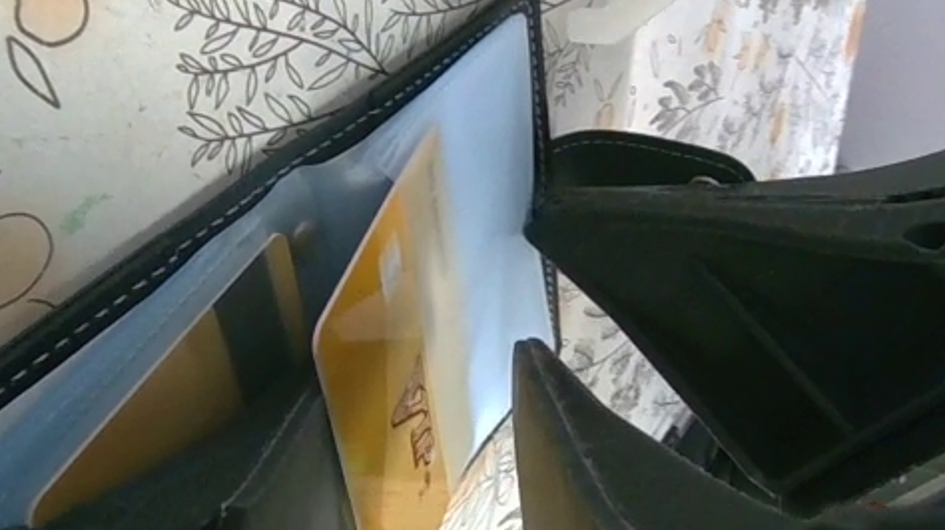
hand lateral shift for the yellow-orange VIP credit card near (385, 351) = 0.8 centimeters left
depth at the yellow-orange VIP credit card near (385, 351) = 14.0 centimeters
